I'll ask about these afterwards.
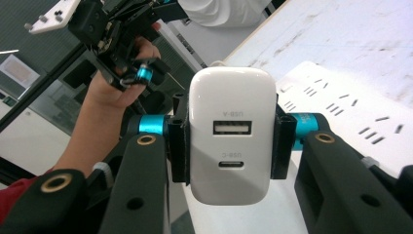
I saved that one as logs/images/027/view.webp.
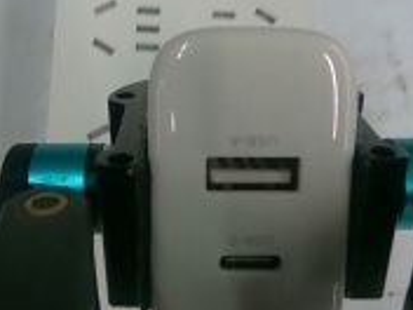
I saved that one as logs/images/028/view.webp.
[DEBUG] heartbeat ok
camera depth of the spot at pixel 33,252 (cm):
6.5
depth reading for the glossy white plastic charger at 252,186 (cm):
8.7
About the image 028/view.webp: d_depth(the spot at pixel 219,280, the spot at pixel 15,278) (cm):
2.9
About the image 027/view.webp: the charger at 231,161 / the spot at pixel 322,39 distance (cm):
33.1
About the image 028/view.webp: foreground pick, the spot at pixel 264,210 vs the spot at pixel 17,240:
spot at pixel 17,240
